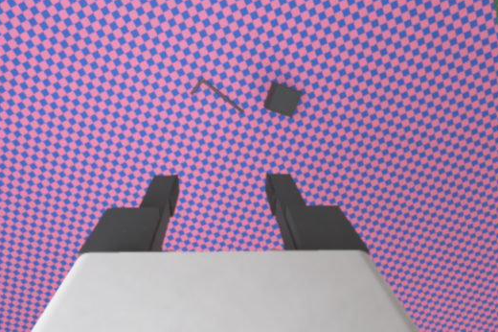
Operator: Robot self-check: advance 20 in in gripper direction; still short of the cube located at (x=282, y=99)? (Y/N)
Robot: N
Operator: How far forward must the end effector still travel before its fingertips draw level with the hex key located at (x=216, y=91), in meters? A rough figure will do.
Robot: 0.29 m more.
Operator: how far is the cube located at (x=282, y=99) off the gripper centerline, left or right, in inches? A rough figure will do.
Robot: Best guess: 3 in to the right.
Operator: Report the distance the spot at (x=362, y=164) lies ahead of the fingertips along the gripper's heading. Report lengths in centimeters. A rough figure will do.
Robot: Around 29 cm forward.
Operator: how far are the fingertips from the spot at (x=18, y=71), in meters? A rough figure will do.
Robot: 0.41 m, roughly.
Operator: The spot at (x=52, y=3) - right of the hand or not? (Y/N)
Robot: N
